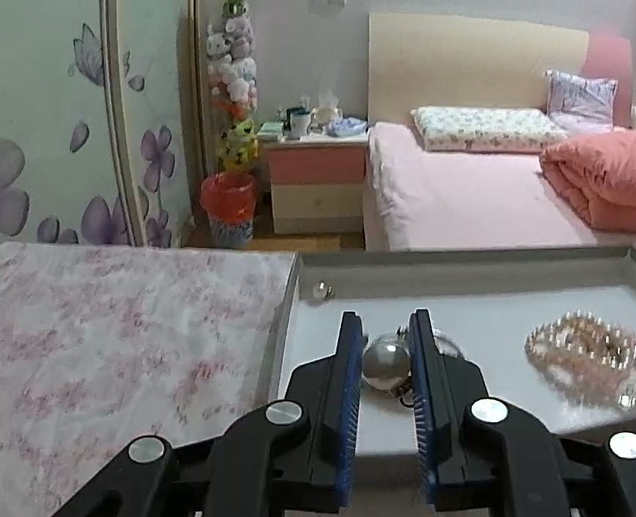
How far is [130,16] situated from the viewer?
4.500ft

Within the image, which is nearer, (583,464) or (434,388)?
(583,464)

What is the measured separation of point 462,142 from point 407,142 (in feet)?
0.808

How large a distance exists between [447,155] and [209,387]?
161.1cm

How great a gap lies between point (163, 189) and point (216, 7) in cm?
92.1

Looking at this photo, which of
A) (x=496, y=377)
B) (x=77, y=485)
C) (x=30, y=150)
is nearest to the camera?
(x=77, y=485)

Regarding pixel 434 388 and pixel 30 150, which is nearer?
pixel 434 388

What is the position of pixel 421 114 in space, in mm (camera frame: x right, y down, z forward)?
(467, -659, 1949)

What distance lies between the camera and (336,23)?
6.558 feet

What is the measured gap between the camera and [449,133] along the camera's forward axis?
5.693ft

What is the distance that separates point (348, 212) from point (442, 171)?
0.610 metres

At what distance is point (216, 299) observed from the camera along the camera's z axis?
1.276 feet

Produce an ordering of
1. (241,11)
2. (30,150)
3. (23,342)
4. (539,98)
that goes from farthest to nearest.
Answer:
(539,98)
(241,11)
(30,150)
(23,342)

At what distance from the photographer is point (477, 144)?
1.735m

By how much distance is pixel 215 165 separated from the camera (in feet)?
7.506

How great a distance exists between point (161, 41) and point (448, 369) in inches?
77.83

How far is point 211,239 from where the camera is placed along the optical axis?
84.27 inches

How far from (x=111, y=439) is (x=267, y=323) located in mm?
156

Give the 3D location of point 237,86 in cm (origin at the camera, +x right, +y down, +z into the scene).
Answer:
(-39.2, -78.5, 197.1)

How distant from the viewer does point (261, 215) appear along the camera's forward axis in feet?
7.299

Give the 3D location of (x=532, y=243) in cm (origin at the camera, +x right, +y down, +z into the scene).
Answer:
(56.1, -3.2, 109.0)

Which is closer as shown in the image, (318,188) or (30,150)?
(30,150)

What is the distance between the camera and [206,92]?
6.899 feet
